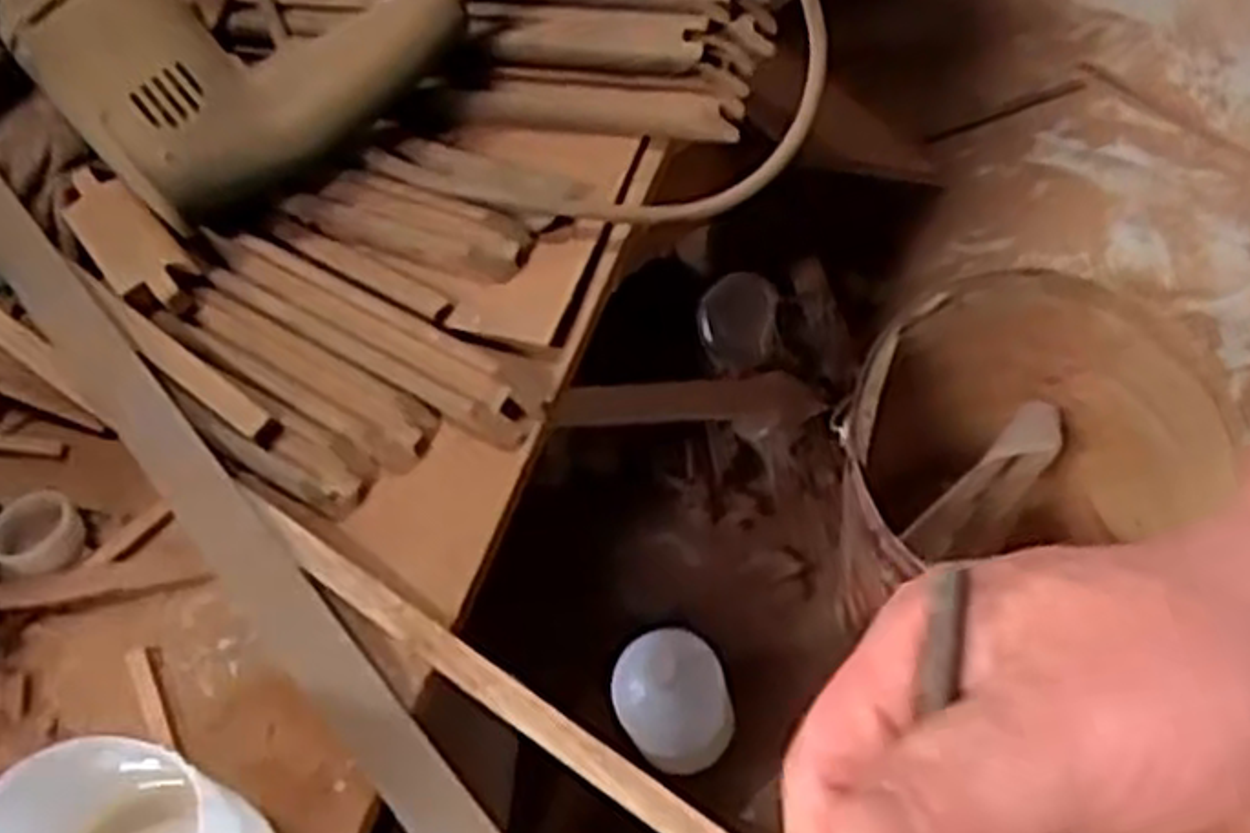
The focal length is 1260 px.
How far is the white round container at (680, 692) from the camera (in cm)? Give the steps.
Opposite edges: (671, 626), (671, 776)
Actual size ≈ 12.5 cm
Size in pixels = 776 - 626 = 150 px
Distance = focal length * actual size / size in pixels = 1260 * 12.5 / 150 = 105.0 cm
